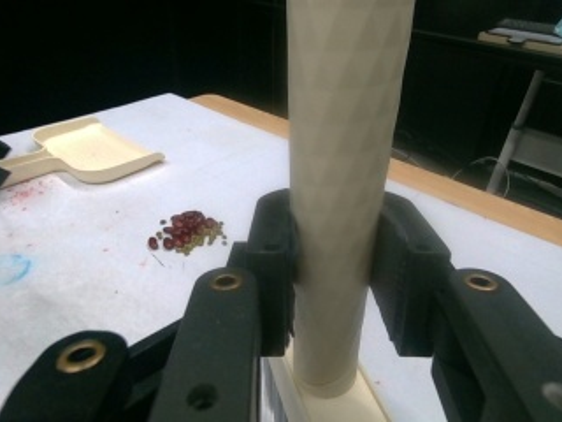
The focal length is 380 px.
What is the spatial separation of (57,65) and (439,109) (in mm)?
1560

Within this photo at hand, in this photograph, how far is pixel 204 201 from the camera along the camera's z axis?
1.435ft

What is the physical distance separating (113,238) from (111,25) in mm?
1064

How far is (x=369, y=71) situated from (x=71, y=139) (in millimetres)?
590

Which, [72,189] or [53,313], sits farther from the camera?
[72,189]

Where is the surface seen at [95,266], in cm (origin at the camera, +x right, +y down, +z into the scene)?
(-16.4, 4.9, 34.7)

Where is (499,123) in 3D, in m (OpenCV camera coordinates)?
(0.921, -0.366, 1.554)

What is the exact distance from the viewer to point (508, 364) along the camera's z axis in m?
0.05

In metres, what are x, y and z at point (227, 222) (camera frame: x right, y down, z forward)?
(-0.056, 0.012, 0.408)

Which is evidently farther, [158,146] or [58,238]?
[158,146]

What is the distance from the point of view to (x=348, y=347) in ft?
0.39

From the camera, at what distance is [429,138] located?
6.235ft

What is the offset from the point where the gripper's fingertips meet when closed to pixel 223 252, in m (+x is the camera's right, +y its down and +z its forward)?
(-0.068, 0.033, 0.255)

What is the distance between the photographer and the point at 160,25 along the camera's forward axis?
1329 mm

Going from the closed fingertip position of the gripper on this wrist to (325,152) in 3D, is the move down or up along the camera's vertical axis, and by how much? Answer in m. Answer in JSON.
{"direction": "up", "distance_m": 0.018}

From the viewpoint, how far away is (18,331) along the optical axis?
0.945ft

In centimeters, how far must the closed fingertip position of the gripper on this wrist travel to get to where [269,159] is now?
42.6

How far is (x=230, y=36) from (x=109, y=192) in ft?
4.55

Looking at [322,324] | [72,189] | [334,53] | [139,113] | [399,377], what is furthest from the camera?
[139,113]

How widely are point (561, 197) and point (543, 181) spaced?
13.3 centimetres

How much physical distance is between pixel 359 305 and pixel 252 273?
0.140 ft

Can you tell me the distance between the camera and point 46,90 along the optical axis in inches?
43.49

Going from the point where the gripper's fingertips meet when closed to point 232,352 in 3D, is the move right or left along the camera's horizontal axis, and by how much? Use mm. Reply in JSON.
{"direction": "left", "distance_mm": 21}

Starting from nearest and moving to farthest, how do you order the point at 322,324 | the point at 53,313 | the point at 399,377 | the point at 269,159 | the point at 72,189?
the point at 322,324, the point at 399,377, the point at 53,313, the point at 72,189, the point at 269,159

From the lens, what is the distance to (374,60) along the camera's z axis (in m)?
0.07

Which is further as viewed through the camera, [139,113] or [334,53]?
[139,113]

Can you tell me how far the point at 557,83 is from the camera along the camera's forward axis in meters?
1.34
